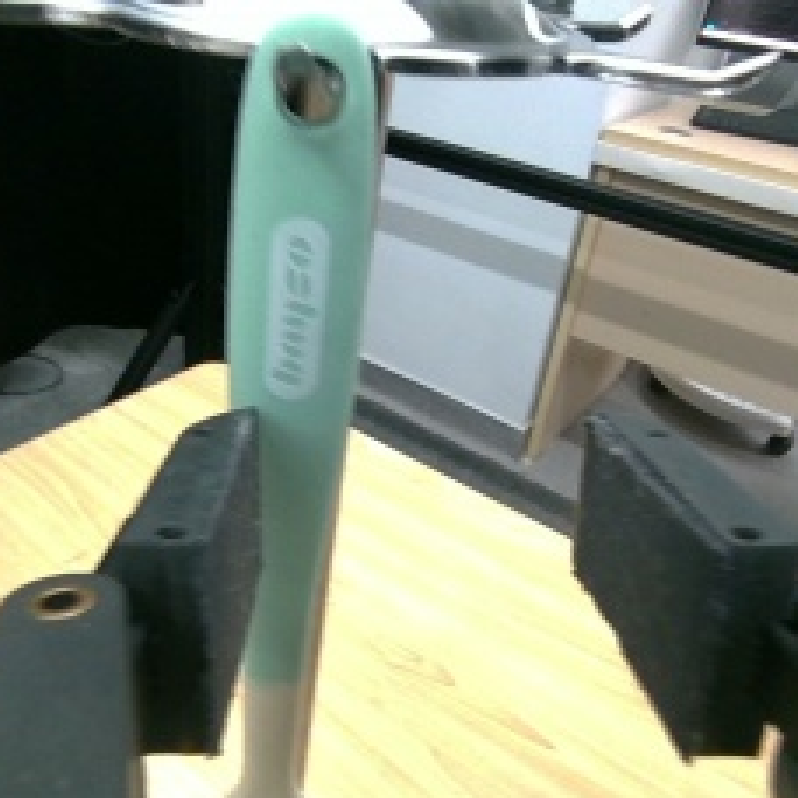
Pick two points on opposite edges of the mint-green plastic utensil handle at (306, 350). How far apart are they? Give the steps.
Real span ≈ 2.0 cm
Edge pixels: (230, 345), (356, 354)
Span in the image = √((356 - 230)² + (354 - 345)²) = 126 px
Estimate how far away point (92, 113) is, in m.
1.694
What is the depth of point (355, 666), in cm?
49.4
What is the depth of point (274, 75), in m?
0.101
